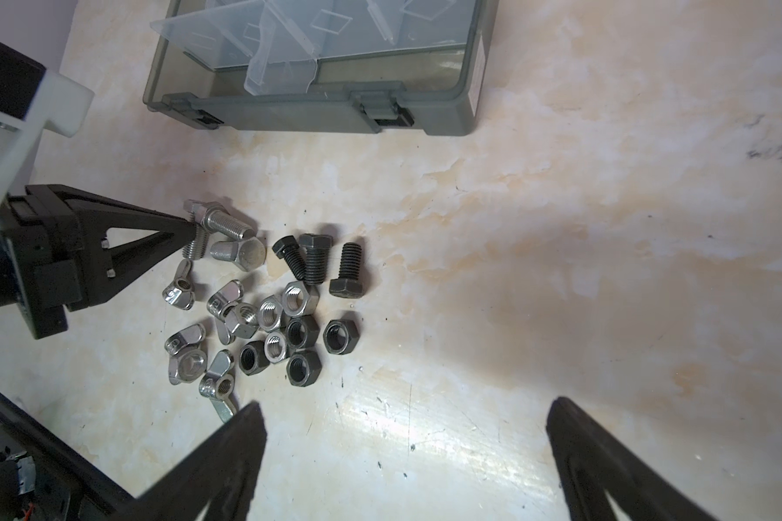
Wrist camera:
The gripper is, relative to the black screw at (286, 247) in this image, on the right.
The correct sideways move for the gripper to line up with the silver nut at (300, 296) is to the left.
